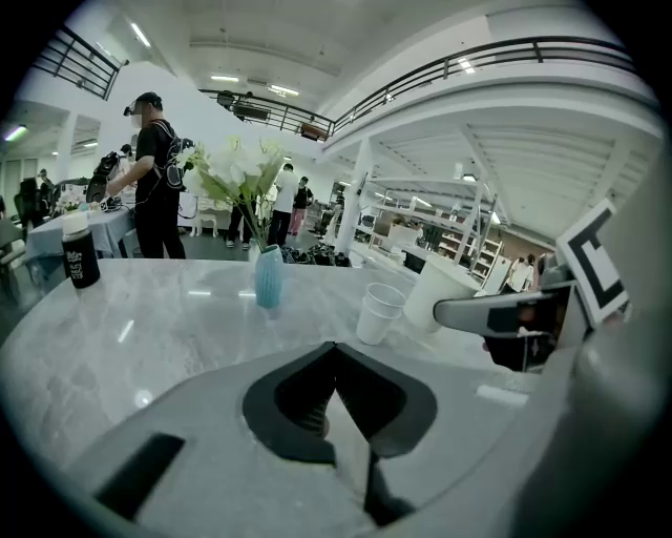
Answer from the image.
What's the 3D distance the surface at (195, 213) to the surface at (191, 301)?
a: 3.11 metres
b: 0.99 metres
c: 1.45 metres
d: 2.12 metres
a: 3.11 metres

How far away from the viewer does the surface at (269, 131) sit?
a: 3.25 metres
b: 9.71 metres
c: 1.88 metres
d: 5.62 metres
a: 3.25 metres

How far into the scene is the surface at (406, 359), counting from the camera?
a: 0.26 metres
b: 0.17 metres
c: 0.07 metres
d: 0.11 metres
a: 0.26 metres

Which is farther out, the surface at (436, 141) or the surface at (339, 280)?
a: the surface at (339, 280)
b: the surface at (436, 141)
b: the surface at (436, 141)

how far away is the surface at (195, 213) from the camera in this shot
a: 2.19 metres
b: 9.15 metres
c: 4.47 metres
d: 18.70 metres
a: 2.19 metres

What depth does the camera see the surface at (191, 301) at?
a: 0.06 metres
b: 0.03 metres
c: 0.12 metres
d: 0.24 metres
d: 0.24 metres

